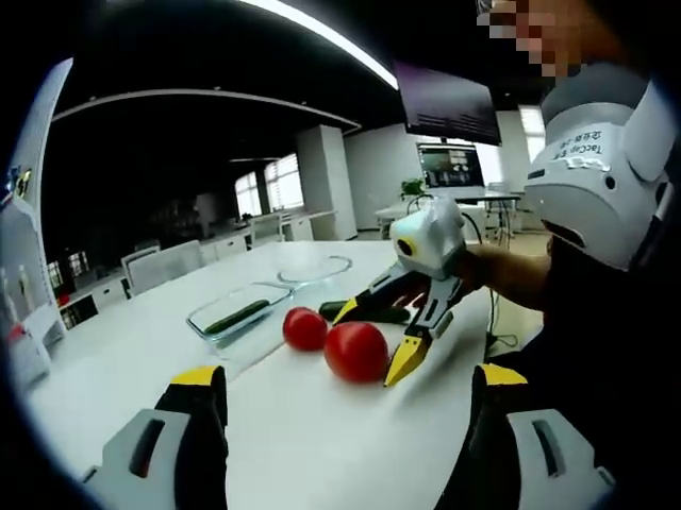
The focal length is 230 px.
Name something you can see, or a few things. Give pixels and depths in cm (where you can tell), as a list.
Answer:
- small green plant [412, 187]: 271.7 cm
- bright ceiling light strip [327, 33]
- white counter [318, 425]: 17.8 cm
- monitor [451, 167]: 88.1 cm

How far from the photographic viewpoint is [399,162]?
4.322 meters

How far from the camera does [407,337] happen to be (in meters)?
0.210

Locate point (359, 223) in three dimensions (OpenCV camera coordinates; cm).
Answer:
(28.2, -79.3, 526.3)

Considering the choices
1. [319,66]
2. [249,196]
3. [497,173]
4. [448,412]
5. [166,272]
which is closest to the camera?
[448,412]

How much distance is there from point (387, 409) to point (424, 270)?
160 millimetres

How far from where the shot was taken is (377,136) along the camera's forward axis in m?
4.394

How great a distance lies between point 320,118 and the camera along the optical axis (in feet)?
12.635

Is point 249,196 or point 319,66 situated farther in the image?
point 249,196

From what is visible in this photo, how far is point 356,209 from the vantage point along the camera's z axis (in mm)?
5186

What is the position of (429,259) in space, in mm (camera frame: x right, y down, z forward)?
(87, 3, 227)

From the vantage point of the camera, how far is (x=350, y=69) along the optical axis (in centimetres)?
242.5

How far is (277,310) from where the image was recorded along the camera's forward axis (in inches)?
17.65

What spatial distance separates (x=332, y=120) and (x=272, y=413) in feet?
15.862

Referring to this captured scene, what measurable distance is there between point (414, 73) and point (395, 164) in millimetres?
3968

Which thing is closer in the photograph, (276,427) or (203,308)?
(276,427)

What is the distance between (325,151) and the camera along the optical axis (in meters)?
3.962

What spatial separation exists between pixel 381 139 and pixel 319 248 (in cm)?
429.6
